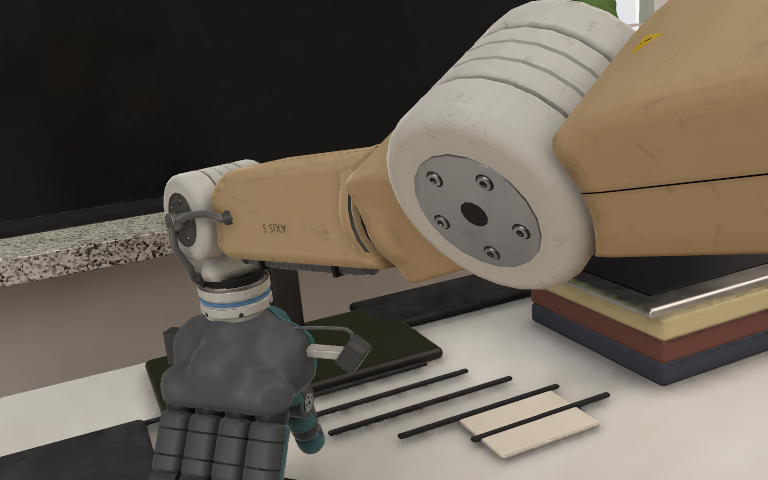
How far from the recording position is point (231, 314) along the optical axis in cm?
58.2

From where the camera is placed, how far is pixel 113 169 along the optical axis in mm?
862

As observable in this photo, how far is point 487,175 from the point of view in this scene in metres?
0.280

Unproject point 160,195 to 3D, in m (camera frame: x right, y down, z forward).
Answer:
(-0.275, -0.055, 0.891)

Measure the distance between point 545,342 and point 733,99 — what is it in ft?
2.840

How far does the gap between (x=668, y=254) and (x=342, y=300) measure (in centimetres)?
158.2

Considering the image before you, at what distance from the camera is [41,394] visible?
1.014 meters

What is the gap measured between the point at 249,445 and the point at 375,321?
0.559m

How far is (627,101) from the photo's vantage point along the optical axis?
0.226m

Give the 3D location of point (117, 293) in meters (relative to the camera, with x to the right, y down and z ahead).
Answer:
(-0.584, 0.117, 1.589)

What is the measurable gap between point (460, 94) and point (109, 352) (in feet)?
4.939

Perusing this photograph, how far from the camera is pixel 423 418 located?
0.860m

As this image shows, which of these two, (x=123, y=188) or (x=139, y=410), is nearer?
(x=123, y=188)

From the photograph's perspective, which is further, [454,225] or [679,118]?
[454,225]

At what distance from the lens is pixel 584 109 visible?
245mm

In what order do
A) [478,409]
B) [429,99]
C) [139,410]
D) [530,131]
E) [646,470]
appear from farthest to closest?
1. [139,410]
2. [478,409]
3. [646,470]
4. [429,99]
5. [530,131]

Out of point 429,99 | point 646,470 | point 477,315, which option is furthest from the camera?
point 477,315

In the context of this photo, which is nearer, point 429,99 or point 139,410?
point 429,99

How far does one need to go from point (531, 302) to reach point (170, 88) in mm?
658

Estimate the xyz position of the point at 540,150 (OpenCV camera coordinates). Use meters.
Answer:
(0.057, -0.032, 0.262)

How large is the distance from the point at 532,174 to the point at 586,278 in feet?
2.446

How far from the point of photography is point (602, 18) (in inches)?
11.81

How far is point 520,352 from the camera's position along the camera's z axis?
3.321 ft
